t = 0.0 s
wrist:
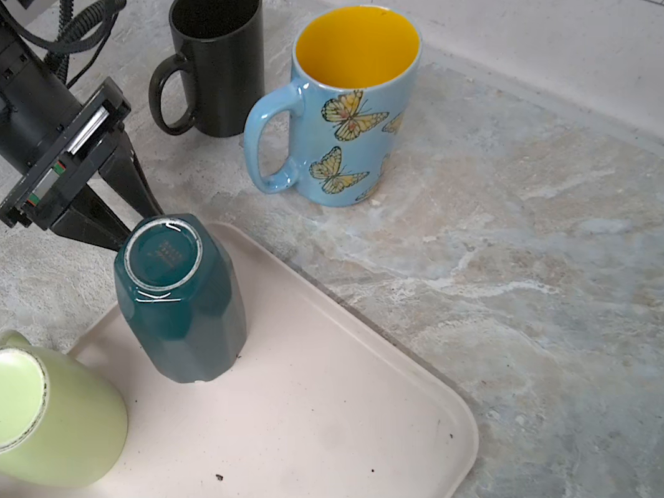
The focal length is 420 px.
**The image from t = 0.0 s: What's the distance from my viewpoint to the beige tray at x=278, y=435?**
291 millimetres.

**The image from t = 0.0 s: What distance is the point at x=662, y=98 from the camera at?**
475 millimetres.

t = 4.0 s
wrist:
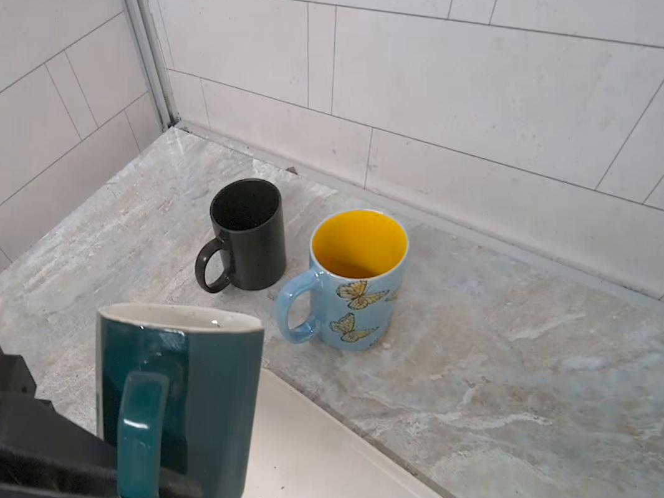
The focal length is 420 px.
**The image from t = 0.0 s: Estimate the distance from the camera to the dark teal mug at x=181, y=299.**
230 millimetres.

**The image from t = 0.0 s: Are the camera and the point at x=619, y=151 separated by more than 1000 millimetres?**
No.

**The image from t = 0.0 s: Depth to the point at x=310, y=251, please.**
377 millimetres.

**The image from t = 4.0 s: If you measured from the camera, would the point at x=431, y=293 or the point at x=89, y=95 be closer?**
The point at x=431, y=293.

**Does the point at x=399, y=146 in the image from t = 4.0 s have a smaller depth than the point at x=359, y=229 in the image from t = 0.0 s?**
No.

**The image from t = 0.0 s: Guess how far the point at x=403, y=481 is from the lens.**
288 millimetres.

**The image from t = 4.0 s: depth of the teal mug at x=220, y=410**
166 millimetres.

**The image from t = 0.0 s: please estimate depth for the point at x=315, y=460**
286 millimetres.

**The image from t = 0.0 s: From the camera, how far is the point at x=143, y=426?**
280 millimetres.

